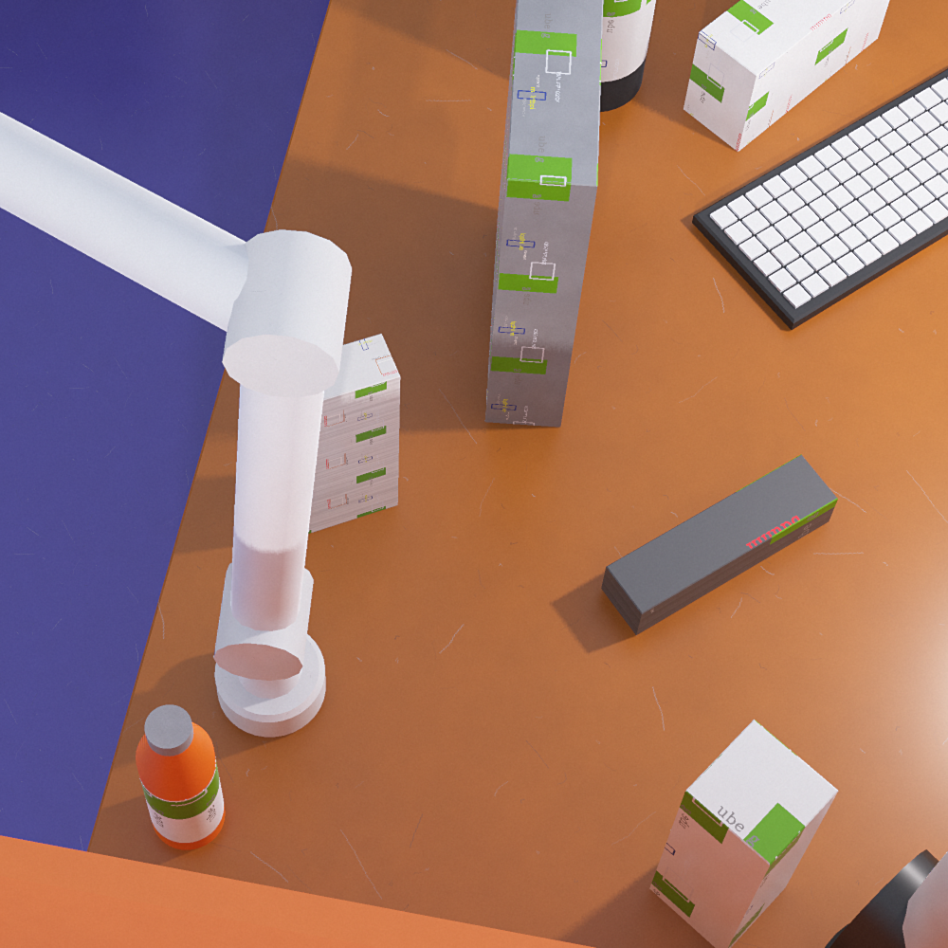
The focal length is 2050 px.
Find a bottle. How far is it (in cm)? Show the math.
Pixel: (180, 779)
Endpoints: (142, 786), (216, 768)
Apparent size = sqrt((216 - 142)^2 + (786 - 768)^2) = 76 px
Real size ≈ 4.9 cm
Distance from the camera = focal length * real size / apparent size = 2050 * 4.9 / 76 = 132.2 cm
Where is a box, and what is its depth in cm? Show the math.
Pixel: (544, 207)
Endpoints: (499, 207), (592, 215)
Apparent size = sqrt((592 - 499)^2 + (215 - 207)^2) = 93 px
Real size ≈ 6.3 cm
Distance from the camera = focal length * real size / apparent size = 2050 * 6.3 / 93 = 138.9 cm
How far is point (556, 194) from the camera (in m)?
1.354
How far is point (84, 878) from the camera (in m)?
1.015
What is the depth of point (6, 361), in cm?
256.8
